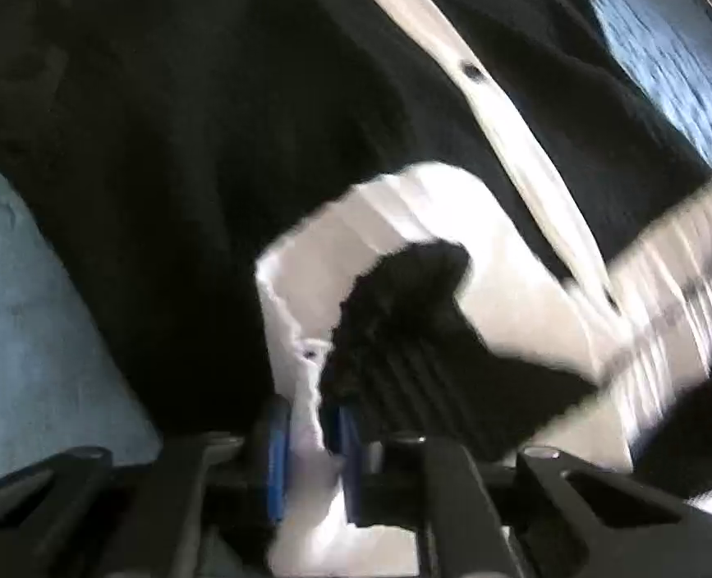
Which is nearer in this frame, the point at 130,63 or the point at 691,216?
the point at 130,63

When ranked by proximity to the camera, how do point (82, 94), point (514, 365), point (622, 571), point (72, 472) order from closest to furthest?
point (622, 571) < point (72, 472) < point (82, 94) < point (514, 365)

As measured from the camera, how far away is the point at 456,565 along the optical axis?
0.216ft

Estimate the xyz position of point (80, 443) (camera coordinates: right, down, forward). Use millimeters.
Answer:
(-86, 50, 179)

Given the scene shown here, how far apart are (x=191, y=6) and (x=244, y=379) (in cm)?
14.9

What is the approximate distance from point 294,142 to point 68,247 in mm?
89

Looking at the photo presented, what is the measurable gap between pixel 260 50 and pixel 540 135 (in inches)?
5.32

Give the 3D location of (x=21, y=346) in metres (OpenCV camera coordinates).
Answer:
(-0.108, 0.020, 0.181)

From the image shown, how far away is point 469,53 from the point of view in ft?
0.912

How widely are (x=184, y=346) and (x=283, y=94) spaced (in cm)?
10.4

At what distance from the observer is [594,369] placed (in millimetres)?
244

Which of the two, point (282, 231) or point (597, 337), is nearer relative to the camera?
point (282, 231)

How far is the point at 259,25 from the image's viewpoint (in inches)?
9.28

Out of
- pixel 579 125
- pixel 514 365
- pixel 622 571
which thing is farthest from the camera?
pixel 579 125

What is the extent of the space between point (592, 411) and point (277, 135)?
6.56 inches

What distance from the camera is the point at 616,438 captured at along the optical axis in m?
0.240

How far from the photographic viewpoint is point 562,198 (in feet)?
0.876

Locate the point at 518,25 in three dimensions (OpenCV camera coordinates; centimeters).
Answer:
(9.0, -14.1, 30.6)

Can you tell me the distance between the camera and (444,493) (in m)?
0.083

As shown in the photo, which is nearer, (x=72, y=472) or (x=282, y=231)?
(x=72, y=472)

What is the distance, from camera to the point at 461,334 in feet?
0.731

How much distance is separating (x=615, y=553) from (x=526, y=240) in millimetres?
199

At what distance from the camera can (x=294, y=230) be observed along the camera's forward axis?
204mm
